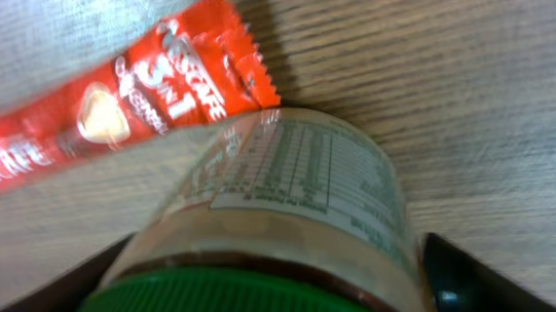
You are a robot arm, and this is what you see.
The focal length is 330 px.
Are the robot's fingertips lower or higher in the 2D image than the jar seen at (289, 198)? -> lower
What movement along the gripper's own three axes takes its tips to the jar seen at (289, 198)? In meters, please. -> 0.001 meters to the right, 0.031 meters up and 0.019 meters back
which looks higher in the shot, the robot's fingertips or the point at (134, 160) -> the point at (134, 160)
